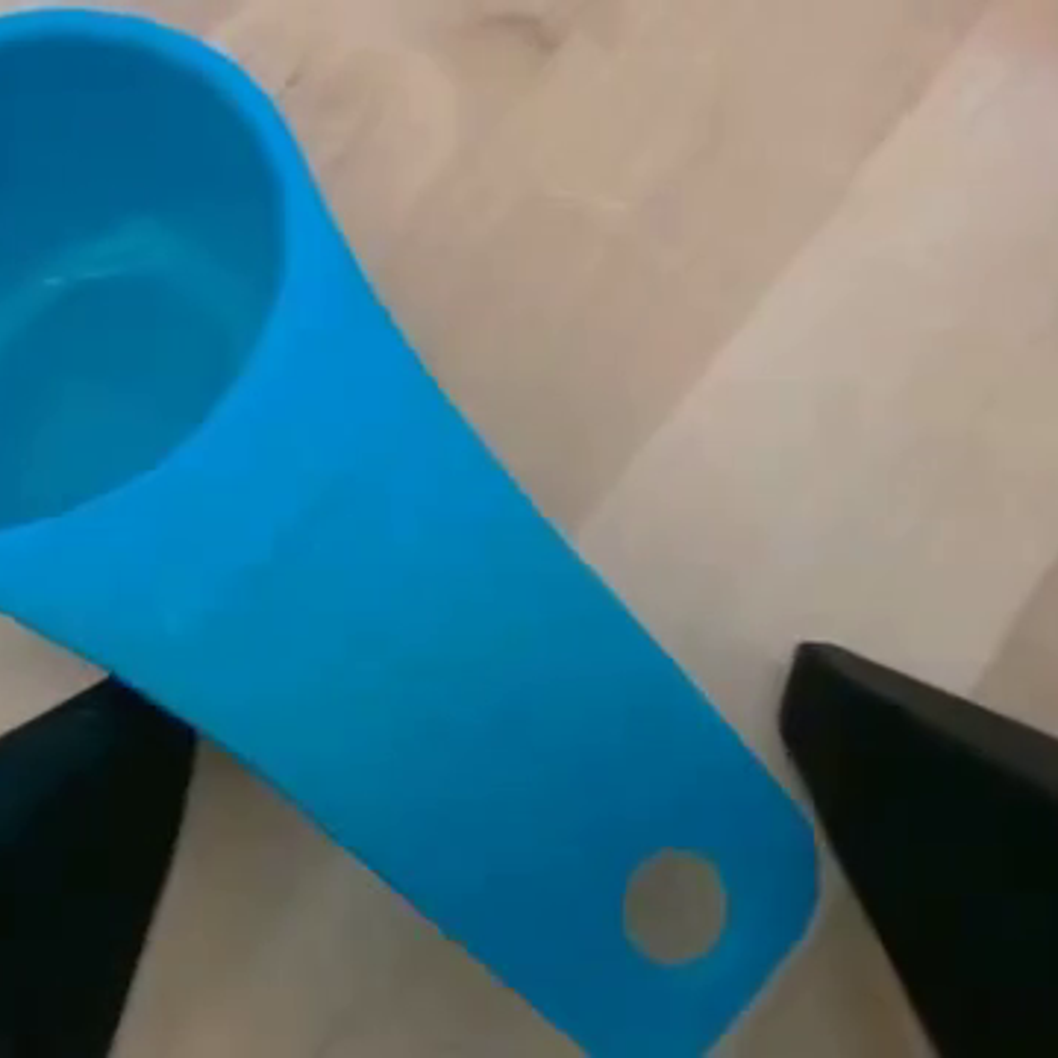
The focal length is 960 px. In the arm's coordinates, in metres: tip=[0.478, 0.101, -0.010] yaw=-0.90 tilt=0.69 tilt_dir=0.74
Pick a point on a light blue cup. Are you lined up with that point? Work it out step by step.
Light blue cup: pixel (69, 383)
Where the gripper would land if lowered vertically: (486, 703)
Gap right in the picture: about -0.044 m
Gap up in the picture: about 0.033 m
Picture right, in the arm's axes = (cos(yaw), sin(yaw)) = (cos(-0.90), sin(-0.90)) = (0.622, -0.783)
Picture up, in the arm's axes = (-sin(yaw), cos(yaw)) = (0.783, 0.622)
Move = gap right * picture right + gap up * picture up = -0.044 * (0.622, -0.783) + 0.033 * (0.783, 0.622) = (-0.002, 0.055) m
New position = tip + move = (0.478, 0.101) + (-0.002, 0.055) = (0.476, 0.156) m
Length of the move = sqrt((-0.002)^2 + 0.055^2) = 0.055 m
Lined up (within 0.02 m)? 0.055 >= 0.02, so no
